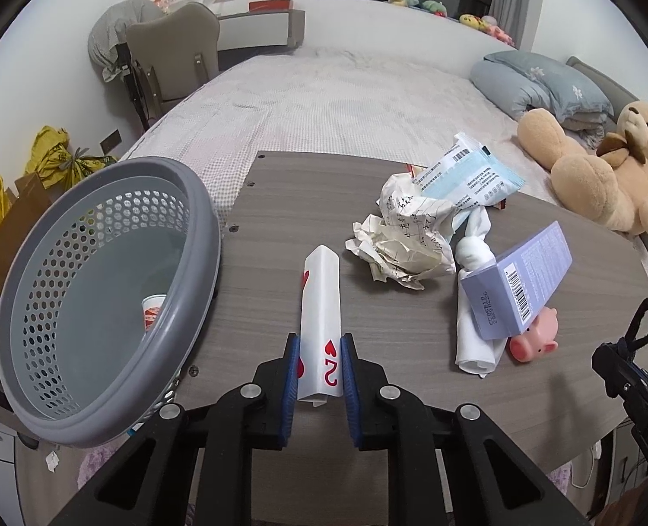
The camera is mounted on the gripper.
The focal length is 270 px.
The depth of the spot at pixel (344, 297) is 17 centimeters.
In the comparison between the spot at pixel (130, 142) and the spot at pixel (418, 361), the closer to the camera is the spot at pixel (418, 361).
The z-distance from the camera to the spot at pixel (198, 162) is 41 centimeters.
Seen from the camera, of the spot at pixel (303, 203) and the spot at pixel (357, 85) the further one is the spot at pixel (357, 85).
